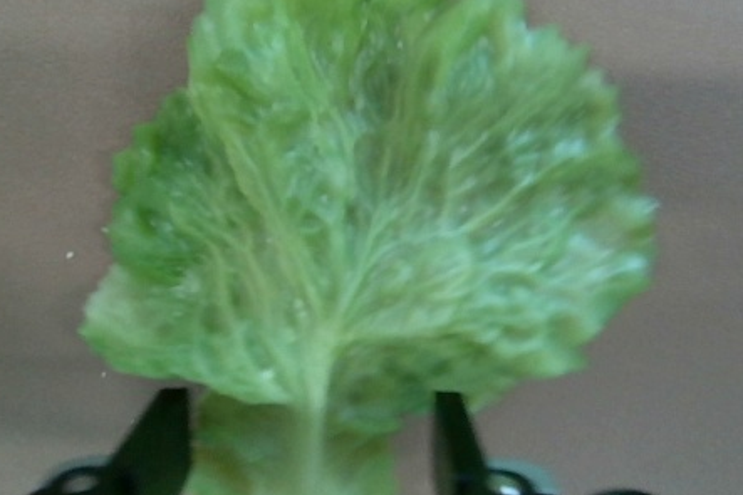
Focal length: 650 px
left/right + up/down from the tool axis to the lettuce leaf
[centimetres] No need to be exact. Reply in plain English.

Needs 1 cm right and 5 cm up to point at the lettuce leaf.

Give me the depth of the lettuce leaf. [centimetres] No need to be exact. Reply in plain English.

Approximately 12 cm.

